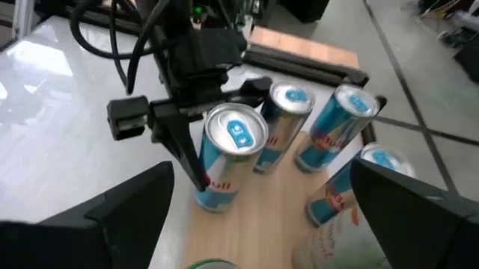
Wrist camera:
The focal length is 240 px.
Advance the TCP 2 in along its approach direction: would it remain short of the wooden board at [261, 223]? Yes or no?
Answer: Yes.
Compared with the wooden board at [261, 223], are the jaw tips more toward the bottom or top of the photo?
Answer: Top.
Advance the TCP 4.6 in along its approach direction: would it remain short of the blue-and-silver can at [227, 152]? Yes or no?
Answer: No.
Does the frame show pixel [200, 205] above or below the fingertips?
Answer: Below.
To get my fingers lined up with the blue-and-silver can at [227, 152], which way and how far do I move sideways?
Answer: 0.020 m left.
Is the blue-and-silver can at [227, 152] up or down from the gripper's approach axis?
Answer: Down.
